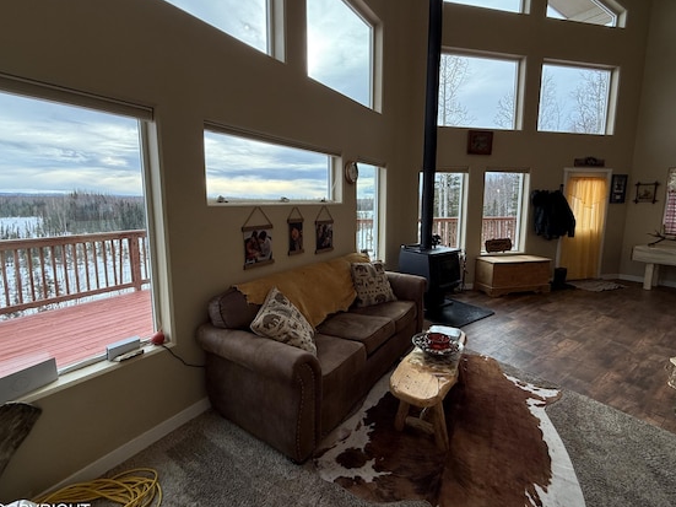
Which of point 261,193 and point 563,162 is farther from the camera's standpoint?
point 563,162

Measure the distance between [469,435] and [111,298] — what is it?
2360 mm

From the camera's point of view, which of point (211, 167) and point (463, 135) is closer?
point (211, 167)

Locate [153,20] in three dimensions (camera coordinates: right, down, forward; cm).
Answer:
(-103, -130, 171)

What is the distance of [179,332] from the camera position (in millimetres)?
2014

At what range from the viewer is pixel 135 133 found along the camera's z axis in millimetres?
1815

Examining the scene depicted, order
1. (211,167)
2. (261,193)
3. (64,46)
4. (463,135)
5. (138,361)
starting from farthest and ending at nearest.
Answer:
(463,135) > (261,193) > (211,167) > (138,361) > (64,46)

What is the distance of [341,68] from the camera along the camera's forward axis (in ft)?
11.6

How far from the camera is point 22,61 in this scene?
4.26 feet

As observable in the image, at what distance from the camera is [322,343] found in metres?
2.26

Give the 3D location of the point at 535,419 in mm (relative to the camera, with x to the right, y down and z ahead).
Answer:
(1279, 1073, 2153)

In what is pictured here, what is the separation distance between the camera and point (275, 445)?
182cm

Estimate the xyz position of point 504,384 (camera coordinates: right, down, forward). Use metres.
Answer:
(1.28, 1.01, 2.54)

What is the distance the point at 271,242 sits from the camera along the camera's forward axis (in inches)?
105

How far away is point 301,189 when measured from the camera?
3124 millimetres

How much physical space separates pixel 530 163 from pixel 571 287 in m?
2.10

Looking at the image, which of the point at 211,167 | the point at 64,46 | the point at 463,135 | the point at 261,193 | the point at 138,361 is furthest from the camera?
the point at 463,135

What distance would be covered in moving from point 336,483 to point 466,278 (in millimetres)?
4112

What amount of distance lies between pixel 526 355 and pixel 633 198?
4.60 meters

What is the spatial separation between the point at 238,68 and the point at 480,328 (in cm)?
346

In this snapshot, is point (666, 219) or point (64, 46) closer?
point (64, 46)

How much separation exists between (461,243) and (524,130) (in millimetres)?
2010

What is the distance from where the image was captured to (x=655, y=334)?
3.47 m
